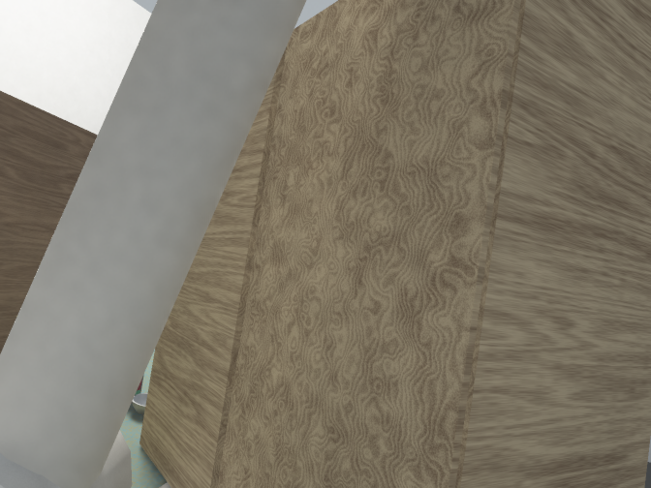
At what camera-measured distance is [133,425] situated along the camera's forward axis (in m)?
0.793

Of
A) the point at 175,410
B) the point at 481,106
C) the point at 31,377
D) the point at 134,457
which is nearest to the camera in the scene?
the point at 31,377

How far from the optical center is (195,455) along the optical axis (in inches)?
22.22

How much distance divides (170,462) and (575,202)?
1.834ft

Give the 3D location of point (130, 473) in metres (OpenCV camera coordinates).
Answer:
(-0.143, 0.168, 0.341)

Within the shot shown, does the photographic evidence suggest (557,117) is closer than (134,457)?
Yes

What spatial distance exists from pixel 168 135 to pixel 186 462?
1.533ft

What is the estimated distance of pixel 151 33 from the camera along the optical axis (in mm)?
268

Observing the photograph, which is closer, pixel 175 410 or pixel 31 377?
pixel 31 377

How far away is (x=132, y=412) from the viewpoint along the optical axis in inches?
33.48

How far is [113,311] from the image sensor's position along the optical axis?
10.16 inches

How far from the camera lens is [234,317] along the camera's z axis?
1.769ft

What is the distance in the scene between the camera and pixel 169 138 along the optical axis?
0.851ft

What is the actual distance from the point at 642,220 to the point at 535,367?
6.93 inches

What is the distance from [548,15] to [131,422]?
2.684 feet

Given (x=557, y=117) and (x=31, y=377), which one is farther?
(x=557, y=117)

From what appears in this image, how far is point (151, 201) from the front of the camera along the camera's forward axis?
25.9 cm

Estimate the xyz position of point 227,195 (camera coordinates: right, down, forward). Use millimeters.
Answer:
(-126, -62, 604)

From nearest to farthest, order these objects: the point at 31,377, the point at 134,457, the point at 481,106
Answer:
the point at 31,377, the point at 481,106, the point at 134,457

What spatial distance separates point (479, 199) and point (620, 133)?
162 mm

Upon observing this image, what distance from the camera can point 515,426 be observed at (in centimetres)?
32.3

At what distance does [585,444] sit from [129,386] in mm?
333

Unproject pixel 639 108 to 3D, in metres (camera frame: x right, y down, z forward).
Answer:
(0.250, -0.108, 0.401)
